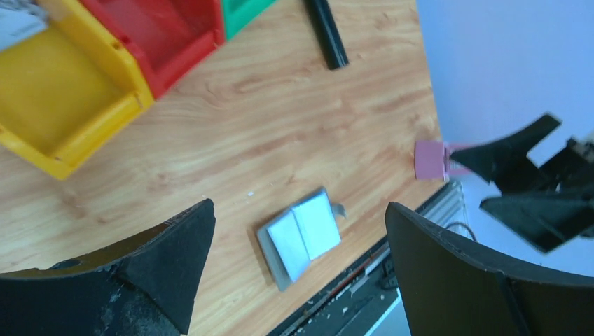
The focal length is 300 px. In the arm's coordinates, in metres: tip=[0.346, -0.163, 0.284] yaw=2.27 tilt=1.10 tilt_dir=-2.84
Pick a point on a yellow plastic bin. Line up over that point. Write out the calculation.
Yellow plastic bin: at (75, 92)
Where the gripper would land: (162, 196)
Gap right in the image: about -0.092 m
Gap up in the image: about 0.106 m
Image right, in the arm's axes = (cos(yaw), sin(yaw)) = (cos(2.27), sin(2.27)) = (-0.644, 0.765)
Image up, in the arm's axes = (-sin(yaw), cos(yaw)) = (-0.765, -0.644)
Move = gap right * image right + gap up * image up = -0.092 * (-0.644, 0.765) + 0.106 * (-0.765, -0.644) = (-0.022, -0.139) m
Target = tip + move = (0.346, -0.163) + (-0.022, -0.139) = (0.324, -0.302) m
Length of the move = sqrt((-0.022)^2 + (-0.139)^2) = 0.141 m
Lined up already (within 0.02 m)? 0.141 >= 0.02, so no
